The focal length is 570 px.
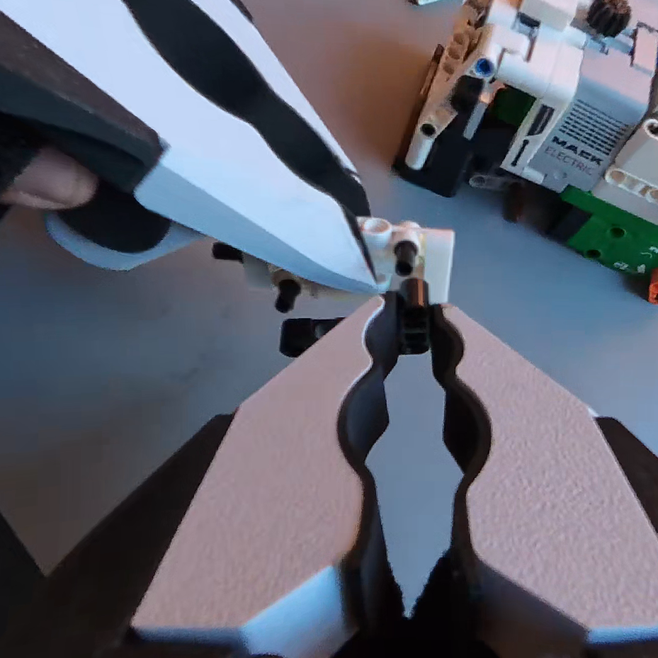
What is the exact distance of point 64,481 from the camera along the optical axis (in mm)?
166

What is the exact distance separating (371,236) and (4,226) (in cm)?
11.5

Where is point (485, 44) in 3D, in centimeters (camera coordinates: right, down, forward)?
(4.8, -8.4, 16.9)

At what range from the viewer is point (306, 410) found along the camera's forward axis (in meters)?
0.098

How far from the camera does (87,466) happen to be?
0.550ft

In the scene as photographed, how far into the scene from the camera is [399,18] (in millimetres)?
258

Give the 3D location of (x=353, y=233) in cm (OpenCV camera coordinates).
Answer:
(0.8, -2.3, 14.5)

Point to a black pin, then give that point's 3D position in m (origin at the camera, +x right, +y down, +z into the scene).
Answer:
[411, 312], at (0.022, -0.004, 0.139)

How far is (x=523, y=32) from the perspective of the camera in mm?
174

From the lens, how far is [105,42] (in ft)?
0.371

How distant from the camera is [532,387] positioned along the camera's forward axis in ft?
0.317

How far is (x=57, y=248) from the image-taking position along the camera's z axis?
0.633ft
